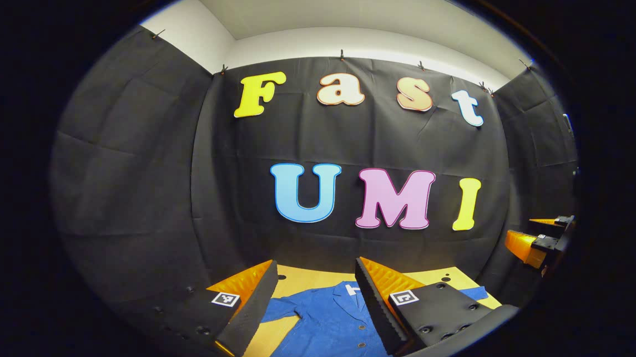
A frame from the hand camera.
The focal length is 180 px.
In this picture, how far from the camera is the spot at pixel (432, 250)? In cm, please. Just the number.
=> 69.3
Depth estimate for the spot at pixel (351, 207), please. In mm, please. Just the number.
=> 798
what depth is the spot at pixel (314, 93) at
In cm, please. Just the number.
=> 80.4
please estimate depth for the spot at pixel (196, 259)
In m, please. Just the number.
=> 0.702
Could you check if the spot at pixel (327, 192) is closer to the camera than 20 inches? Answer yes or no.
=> No
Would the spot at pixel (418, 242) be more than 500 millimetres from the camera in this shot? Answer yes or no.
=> Yes
